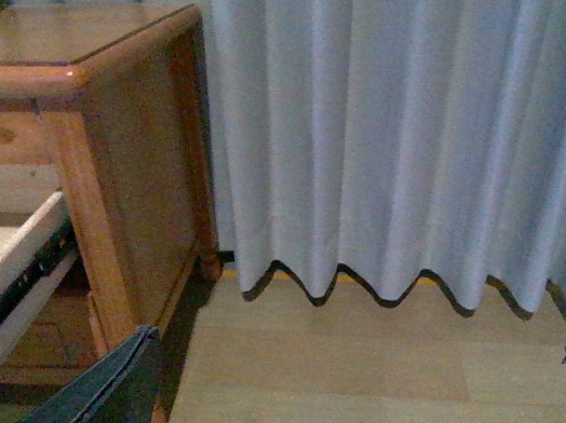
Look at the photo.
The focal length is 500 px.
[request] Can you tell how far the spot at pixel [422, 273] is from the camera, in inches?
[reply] It's about 39.2in away.
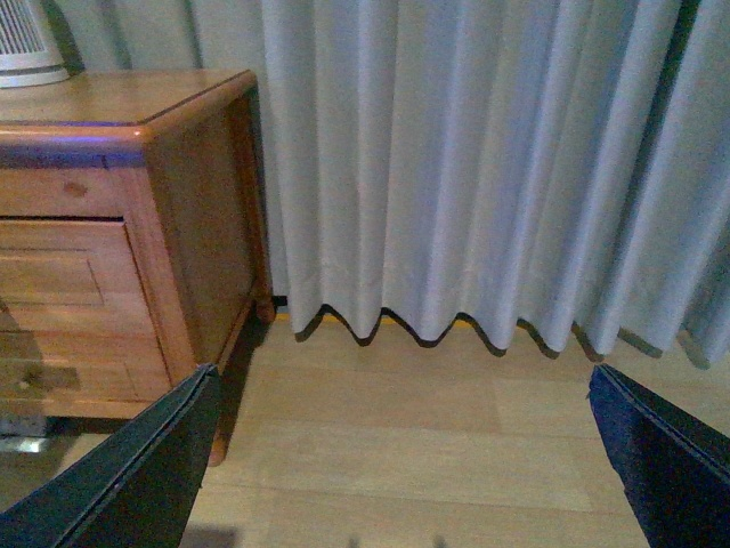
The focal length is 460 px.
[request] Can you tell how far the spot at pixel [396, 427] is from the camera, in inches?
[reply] It's about 30.0in away.
